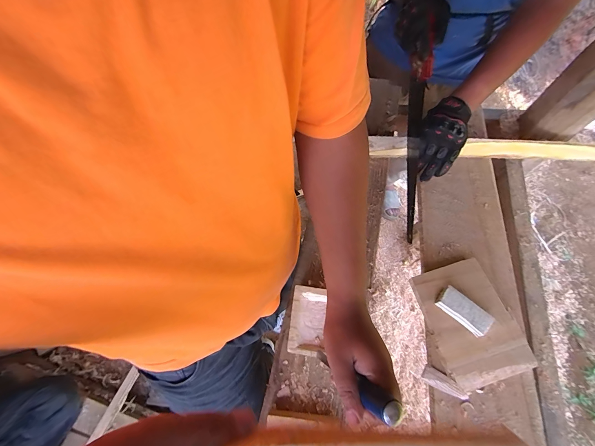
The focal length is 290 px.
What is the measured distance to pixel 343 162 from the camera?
0.324m

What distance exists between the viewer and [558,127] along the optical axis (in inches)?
24.75

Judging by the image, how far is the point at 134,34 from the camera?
0.432 feet

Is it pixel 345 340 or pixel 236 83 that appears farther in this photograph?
pixel 345 340

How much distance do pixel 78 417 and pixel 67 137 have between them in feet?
4.004

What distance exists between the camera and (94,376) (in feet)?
3.444

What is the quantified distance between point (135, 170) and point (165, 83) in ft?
0.166

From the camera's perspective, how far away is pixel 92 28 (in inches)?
4.83

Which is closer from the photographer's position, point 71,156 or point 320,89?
point 71,156

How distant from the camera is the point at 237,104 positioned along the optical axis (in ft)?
0.607

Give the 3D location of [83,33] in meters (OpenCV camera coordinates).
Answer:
(-0.091, -0.080, 0.122)

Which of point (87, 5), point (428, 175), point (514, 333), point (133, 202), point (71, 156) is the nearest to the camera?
point (87, 5)

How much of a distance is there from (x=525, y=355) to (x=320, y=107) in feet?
1.806

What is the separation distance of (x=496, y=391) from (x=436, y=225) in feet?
1.027

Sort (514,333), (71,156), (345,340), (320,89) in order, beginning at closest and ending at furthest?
(71,156)
(320,89)
(345,340)
(514,333)

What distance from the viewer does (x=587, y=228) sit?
197.3 cm

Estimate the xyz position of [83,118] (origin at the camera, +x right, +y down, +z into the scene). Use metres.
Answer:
(-0.100, -0.049, 0.135)

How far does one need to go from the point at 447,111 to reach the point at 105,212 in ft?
2.191

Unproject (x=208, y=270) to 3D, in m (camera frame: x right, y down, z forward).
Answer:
(-0.074, 0.039, 0.240)

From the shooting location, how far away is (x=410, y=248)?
4.678 feet

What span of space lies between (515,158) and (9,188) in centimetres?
85.1

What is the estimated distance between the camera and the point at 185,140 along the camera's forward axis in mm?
177

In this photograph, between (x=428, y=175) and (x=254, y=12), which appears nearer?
(x=254, y=12)
